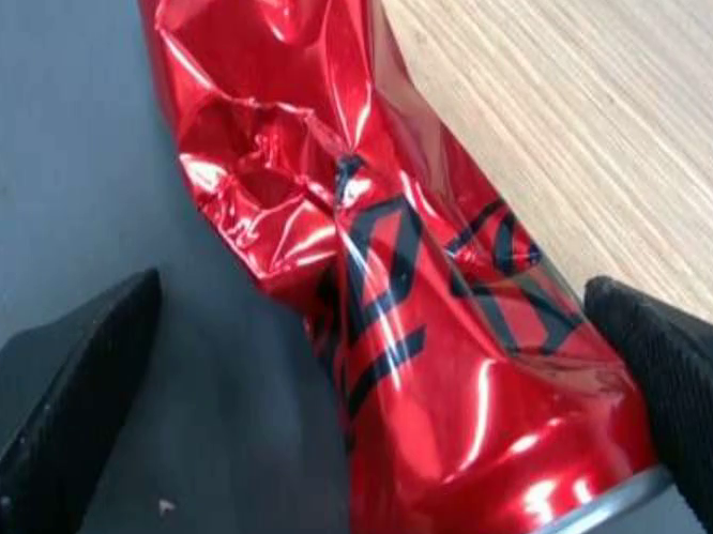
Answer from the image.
The camera depth at the surface at x=514, y=10 is 8.8 in.
Along the camera's viewing axis, the surface at x=257, y=439 is 4.6 in out.
The camera depth at the surface at x=64, y=183 is 4.9 in.
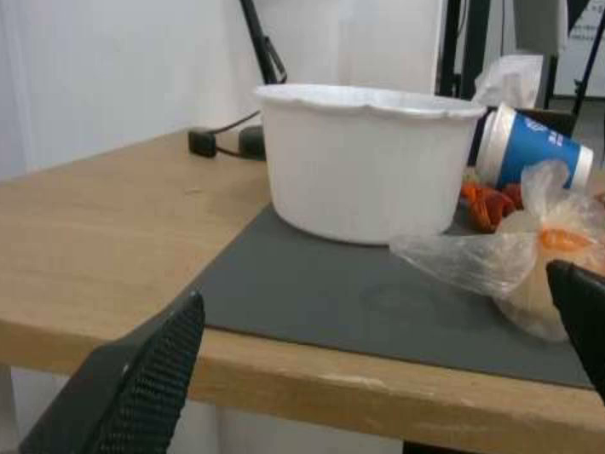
The camera depth at the blue-and-white paper cup at x=529, y=148 is 18.9 in.
Along the camera's viewing axis, the white bowl at x=365, y=161 is 13.2 in out.
The camera depth at the surface at x=157, y=180 is 21.6 in.
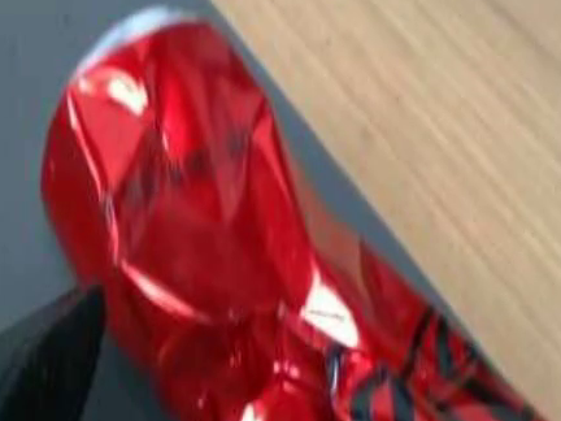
The camera depth at the can at x=294, y=364 is 4.8 in.
Along the camera's viewing axis, the surface at x=195, y=61 is 5.8 in out.
The camera depth at the surface at x=38, y=252 is 6.6 in.
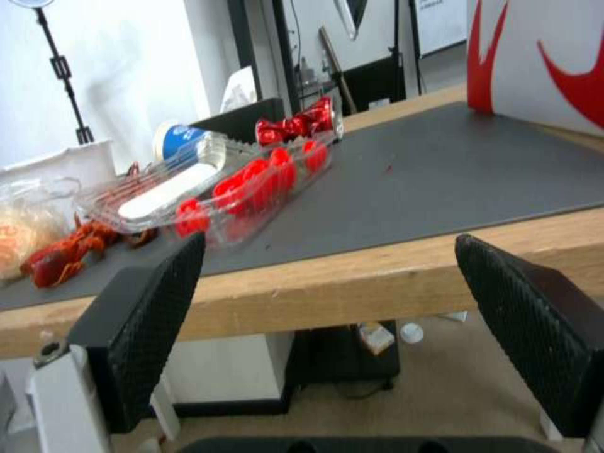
The camera depth at the can at x=296, y=126 is 18.7 in.
Along the camera's viewing axis, the surface at x=35, y=89 is 37.6 in out.
The camera depth at the surface at x=261, y=60 is 39.1 in.
